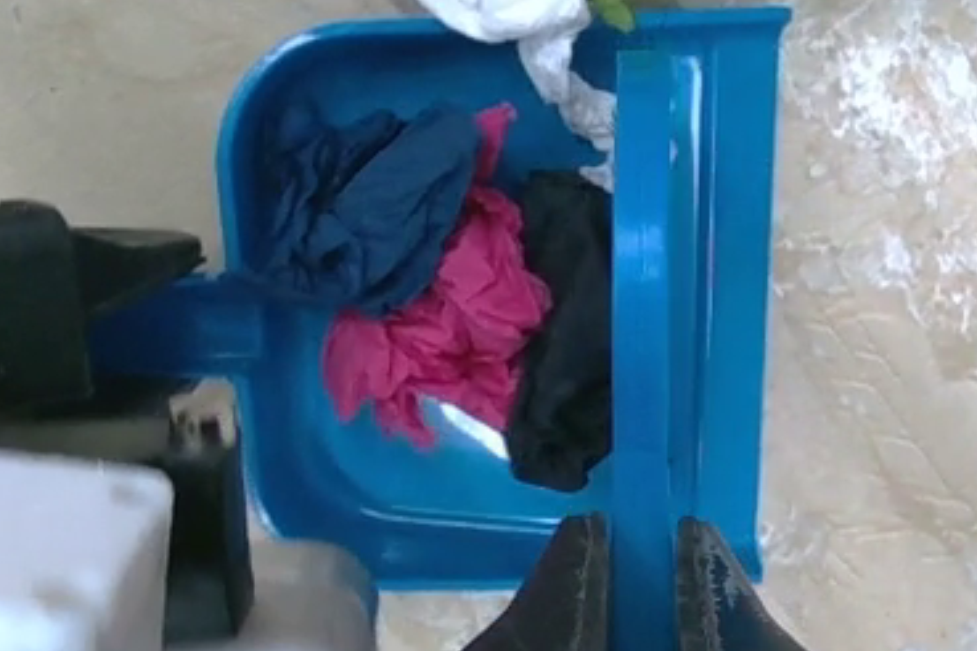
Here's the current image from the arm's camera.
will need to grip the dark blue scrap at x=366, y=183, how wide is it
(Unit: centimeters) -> Approximately 4.0 centimeters.
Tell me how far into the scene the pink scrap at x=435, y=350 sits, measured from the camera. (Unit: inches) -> Approximately 9.2 inches.
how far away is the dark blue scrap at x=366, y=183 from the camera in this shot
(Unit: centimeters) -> Approximately 22.4 centimeters.
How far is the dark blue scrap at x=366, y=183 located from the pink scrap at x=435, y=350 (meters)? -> Approximately 0.035 meters.
